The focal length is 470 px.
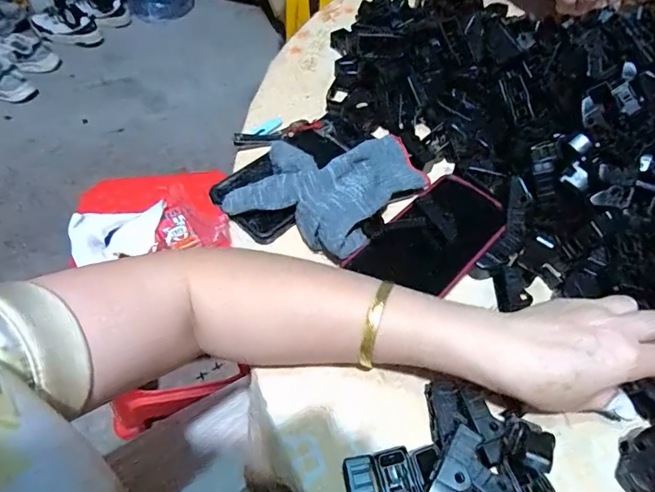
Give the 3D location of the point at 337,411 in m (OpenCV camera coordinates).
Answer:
(0.008, 0.112, 0.317)

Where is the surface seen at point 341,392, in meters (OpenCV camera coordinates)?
(0.011, 0.101, 0.324)

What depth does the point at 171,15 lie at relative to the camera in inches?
88.09

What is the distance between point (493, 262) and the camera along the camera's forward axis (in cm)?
37.4

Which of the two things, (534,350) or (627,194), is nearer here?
(534,350)

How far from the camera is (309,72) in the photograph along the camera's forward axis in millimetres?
549

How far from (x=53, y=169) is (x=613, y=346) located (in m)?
1.801

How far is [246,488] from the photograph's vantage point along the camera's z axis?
20.29 inches

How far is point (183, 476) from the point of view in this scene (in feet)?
1.669

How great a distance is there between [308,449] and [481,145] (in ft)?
1.020

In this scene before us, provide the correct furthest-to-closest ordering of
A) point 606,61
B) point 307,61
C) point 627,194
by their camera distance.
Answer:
1. point 307,61
2. point 606,61
3. point 627,194

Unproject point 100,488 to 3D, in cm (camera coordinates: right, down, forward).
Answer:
(-11.5, 12.4, 24.4)

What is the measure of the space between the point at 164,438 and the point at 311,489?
314 millimetres

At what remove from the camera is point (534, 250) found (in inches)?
15.16

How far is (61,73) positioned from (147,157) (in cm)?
56.5

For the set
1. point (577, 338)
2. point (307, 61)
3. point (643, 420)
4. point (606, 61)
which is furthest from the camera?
point (307, 61)

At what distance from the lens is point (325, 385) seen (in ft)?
1.068

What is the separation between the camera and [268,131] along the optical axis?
0.483 metres

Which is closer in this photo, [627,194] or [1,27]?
[627,194]

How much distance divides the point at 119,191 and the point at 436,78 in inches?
24.07

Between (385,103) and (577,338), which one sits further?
(385,103)

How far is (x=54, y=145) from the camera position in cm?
164.9

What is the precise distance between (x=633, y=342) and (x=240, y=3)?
8.248ft
